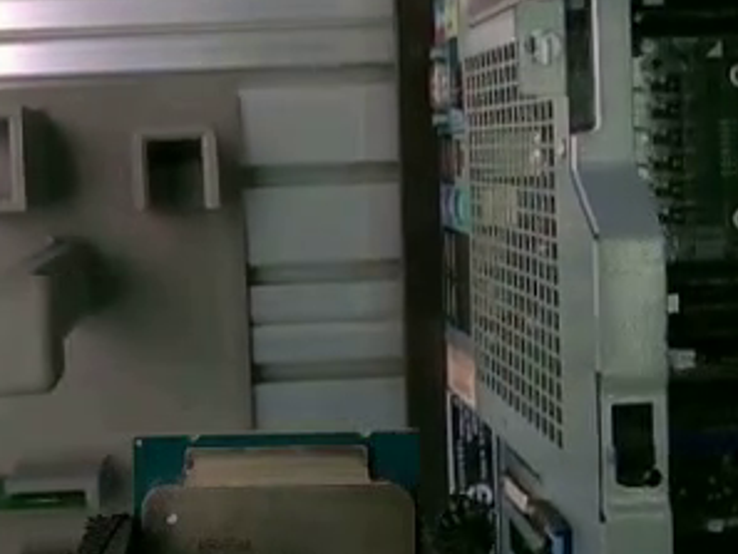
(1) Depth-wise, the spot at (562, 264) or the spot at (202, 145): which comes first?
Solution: the spot at (562, 264)
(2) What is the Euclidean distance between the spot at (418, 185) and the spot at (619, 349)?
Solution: 15.6 cm
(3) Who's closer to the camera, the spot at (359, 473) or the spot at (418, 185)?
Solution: the spot at (359, 473)
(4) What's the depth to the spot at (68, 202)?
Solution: 37.6 cm
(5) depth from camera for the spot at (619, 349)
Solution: 24.4 cm
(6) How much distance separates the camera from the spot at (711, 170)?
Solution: 40.3 cm
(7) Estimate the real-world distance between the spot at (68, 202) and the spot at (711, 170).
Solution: 25.1 cm
